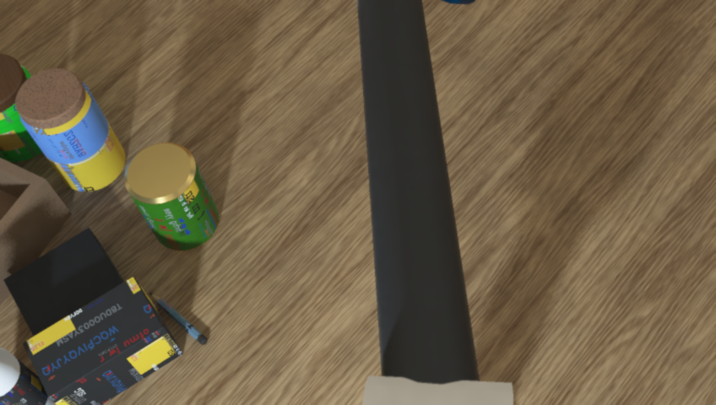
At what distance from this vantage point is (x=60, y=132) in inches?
36.54

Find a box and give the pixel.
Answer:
[102, 348]

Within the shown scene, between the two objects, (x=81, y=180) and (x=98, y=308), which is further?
(x=81, y=180)

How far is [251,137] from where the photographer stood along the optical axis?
1.049 m

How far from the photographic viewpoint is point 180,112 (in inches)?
42.44

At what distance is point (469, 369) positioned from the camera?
0.428 meters

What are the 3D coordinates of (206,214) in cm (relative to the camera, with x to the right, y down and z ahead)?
(-16.1, 1.3, 95.0)

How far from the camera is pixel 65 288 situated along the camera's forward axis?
3.044 ft

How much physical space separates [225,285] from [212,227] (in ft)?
0.221

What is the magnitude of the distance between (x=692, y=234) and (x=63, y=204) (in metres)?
0.682

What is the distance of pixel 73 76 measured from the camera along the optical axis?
939 mm

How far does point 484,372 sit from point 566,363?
80mm

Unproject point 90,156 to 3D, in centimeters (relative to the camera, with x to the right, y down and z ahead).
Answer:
(-29.3, -5.0, 97.7)

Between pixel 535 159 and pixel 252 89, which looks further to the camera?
pixel 252 89

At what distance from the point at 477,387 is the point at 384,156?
0.543 feet

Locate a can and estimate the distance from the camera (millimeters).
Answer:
(172, 196), 888 millimeters

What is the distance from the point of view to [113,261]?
98.1 centimetres

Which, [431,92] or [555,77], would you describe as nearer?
[431,92]

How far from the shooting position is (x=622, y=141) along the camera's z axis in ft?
3.268
